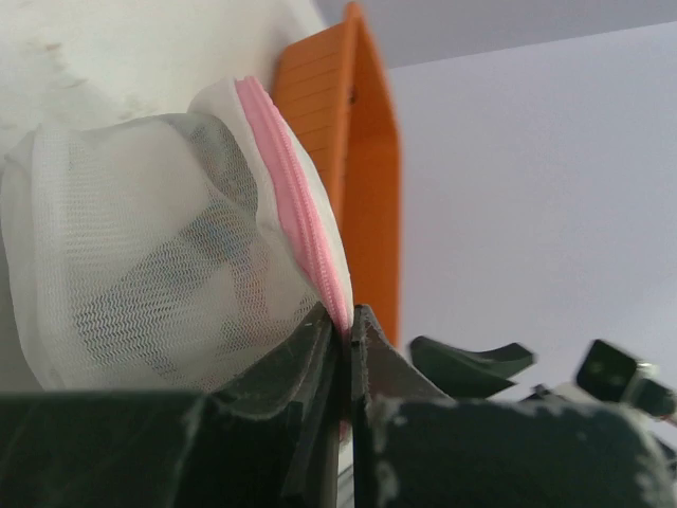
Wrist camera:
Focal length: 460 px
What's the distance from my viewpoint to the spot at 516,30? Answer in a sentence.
In this image, the depth of the spot at 516,30 is roughly 0.794m.

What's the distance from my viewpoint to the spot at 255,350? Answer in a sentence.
In this image, the depth of the spot at 255,350 is roughly 0.161m.

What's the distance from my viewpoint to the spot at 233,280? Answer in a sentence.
In this image, the depth of the spot at 233,280 is roughly 0.166m.

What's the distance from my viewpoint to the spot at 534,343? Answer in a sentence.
In this image, the depth of the spot at 534,343 is roughly 0.735m.

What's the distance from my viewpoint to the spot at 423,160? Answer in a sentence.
In this image, the depth of the spot at 423,160 is roughly 0.861m.

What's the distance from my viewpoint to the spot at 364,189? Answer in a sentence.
In this image, the depth of the spot at 364,189 is roughly 0.709m.

